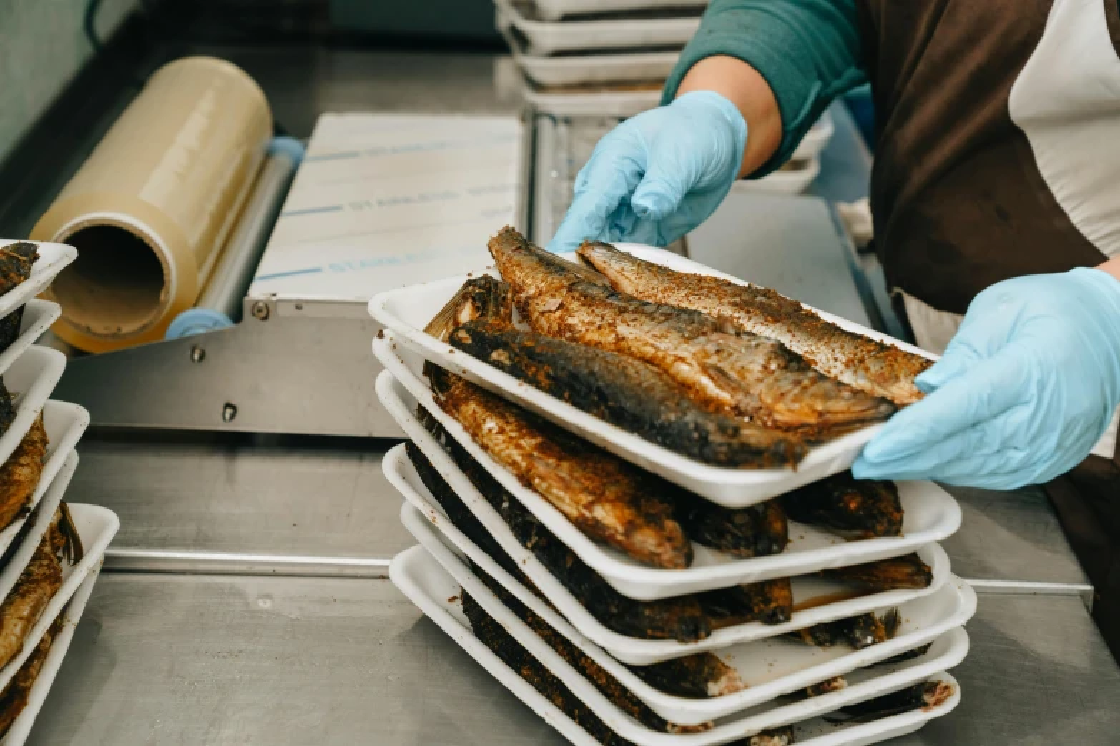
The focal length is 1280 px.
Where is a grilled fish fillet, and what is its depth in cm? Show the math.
Location: (681, 345)
Edges: (489, 247), (881, 419)
Apparent size = sqrt((881 - 489)^2 + (419 - 247)^2) = 428 px
Real size: about 18.2 cm
Distance from the camera = focal length * real size / apparent size = 1280 * 18.2 / 428 = 54.4 cm
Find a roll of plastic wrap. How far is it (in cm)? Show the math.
Location: (158, 203)
Edges: (77, 346), (232, 66)
Apparent size = sqrt((232 - 77)^2 + (346 - 66)^2) = 320 px
Real size: about 20.0 cm
Distance from the camera = focal length * real size / apparent size = 1280 * 20.0 / 320 = 80.0 cm
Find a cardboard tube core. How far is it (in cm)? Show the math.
Location: (112, 282)
Edges: (77, 229), (142, 330)
Apparent size = sqrt((142 - 77)^2 + (330 - 229)^2) = 120 px
Real size: about 7.5 cm
Distance from the camera = focal length * real size / apparent size = 1280 * 7.5 / 120 = 80.0 cm
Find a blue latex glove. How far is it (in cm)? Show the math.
Location: (657, 175)
Edges: (549, 249), (741, 115)
Apparent size = sqrt((741 - 549)^2 + (249 - 115)^2) = 234 px
Real size: about 13.4 cm
Distance from the camera = focal length * real size / apparent size = 1280 * 13.4 / 234 = 73.3 cm
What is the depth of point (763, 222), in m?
0.91
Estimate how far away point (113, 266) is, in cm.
81.5
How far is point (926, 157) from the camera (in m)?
0.77
